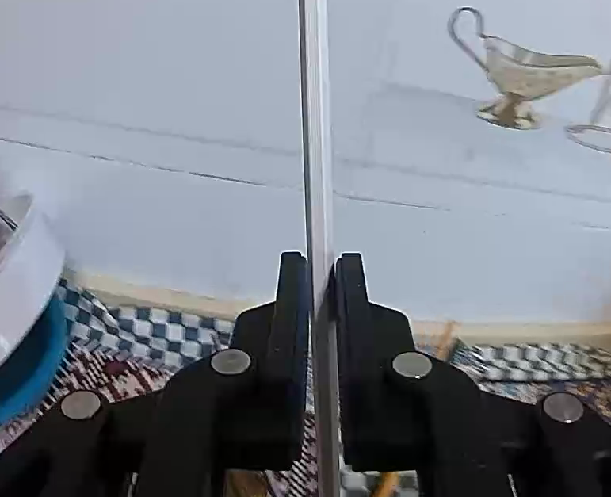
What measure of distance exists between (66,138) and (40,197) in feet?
0.226

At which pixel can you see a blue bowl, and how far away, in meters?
[23,397], 0.297 meters

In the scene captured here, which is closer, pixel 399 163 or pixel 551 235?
pixel 399 163

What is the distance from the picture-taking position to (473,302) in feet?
1.456

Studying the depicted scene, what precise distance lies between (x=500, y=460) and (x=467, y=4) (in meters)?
0.294

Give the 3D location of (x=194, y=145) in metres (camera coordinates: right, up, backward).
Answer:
(-0.081, 0.072, -0.340)

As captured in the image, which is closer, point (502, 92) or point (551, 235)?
point (502, 92)

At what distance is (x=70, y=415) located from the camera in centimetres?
7.1

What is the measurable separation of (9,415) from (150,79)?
261 millimetres

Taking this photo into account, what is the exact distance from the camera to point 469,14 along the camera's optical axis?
278 mm

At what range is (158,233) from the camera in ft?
1.283

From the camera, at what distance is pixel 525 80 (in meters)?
0.306

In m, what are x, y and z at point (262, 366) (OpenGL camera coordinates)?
(-0.008, -0.022, -0.088)

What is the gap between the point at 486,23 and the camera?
0.922ft

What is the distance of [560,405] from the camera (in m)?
0.070

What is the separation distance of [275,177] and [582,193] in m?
0.260

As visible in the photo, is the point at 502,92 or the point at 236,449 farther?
the point at 502,92

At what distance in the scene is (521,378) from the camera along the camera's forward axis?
1.454ft

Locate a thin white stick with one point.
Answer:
(316, 112)
